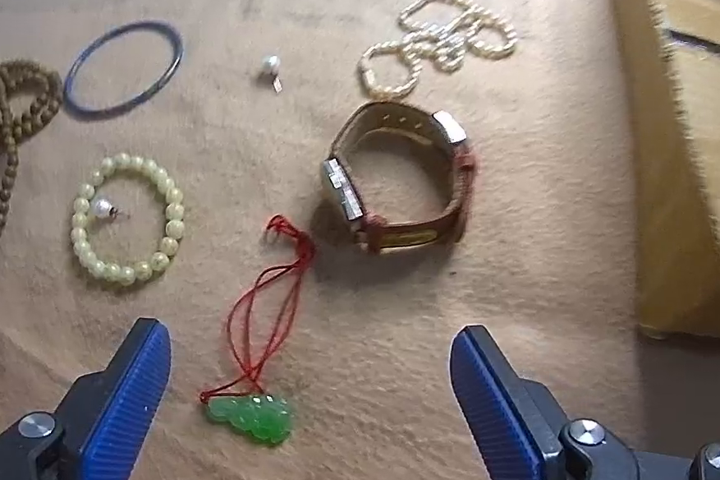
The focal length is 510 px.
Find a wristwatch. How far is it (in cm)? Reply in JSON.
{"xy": [438, 131], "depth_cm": 19.5}
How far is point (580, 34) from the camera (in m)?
0.228
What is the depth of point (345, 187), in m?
0.179
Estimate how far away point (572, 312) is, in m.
0.164
